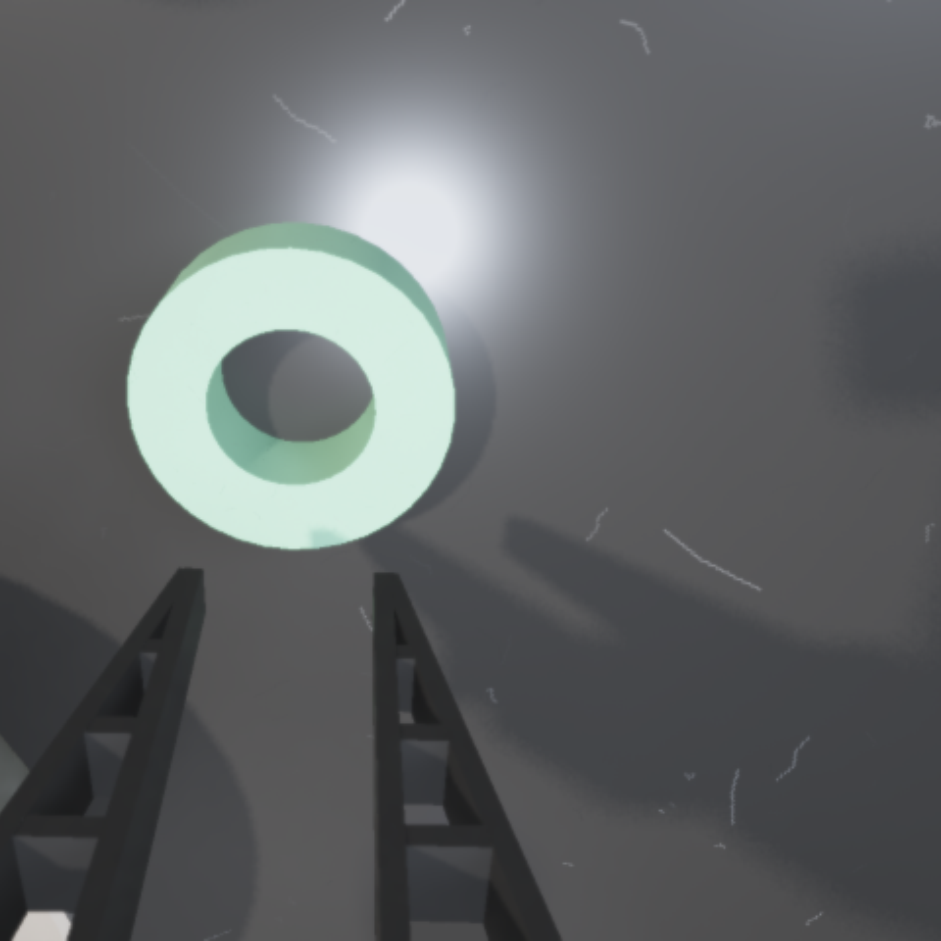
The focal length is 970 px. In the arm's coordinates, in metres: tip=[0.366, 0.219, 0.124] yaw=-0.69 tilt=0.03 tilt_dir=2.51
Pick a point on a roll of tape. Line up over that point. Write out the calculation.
Roll of tape: at (265, 467)
Spot straight below the gripper: (305, 487)
Offset right in the image ≈ -0.008 m
Offset up in the image ≈ 0.001 m
Image right, in the arm's axes = (cos(yaw), sin(yaw)) = (cos(-0.69), sin(-0.69)) = (0.771, -0.637)
Image up, in the arm's axes = (-sin(yaw), cos(yaw)) = (0.637, 0.771)
Move = offset right · image right + offset up · image up = -0.008 · (0.771, -0.637) + 0.001 · (0.637, 0.771) = (-0.006, 0.006) m
Target = tip + move = (0.366, 0.219) + (-0.006, 0.006) = (0.360, 0.225) m
Length of the move = √((-0.006)² + 0.006²) = 0.008 m
Lined up to begin with (within 0.02 m)? 0.008 < 0.02, so yes
